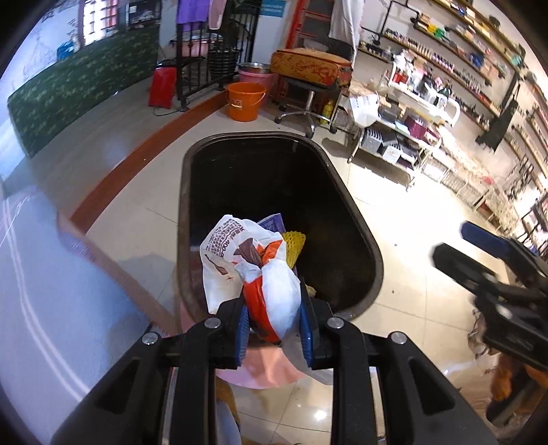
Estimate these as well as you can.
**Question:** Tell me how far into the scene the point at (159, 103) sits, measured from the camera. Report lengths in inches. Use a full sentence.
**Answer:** The estimated depth of the point at (159, 103) from the camera is 45.9 inches.

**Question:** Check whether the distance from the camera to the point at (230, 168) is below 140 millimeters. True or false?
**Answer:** false

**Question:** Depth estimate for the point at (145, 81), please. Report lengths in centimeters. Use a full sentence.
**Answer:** The point at (145, 81) sits 157.5 centimeters from the camera.

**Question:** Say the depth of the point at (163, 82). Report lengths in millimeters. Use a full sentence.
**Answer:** Along the camera's viewing axis, the point at (163, 82) is 1039 millimeters out.

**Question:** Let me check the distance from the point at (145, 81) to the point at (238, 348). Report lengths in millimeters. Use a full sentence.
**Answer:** The distance separating the point at (145, 81) and the point at (238, 348) is roughly 2721 millimeters.

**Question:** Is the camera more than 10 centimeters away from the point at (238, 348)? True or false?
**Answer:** false

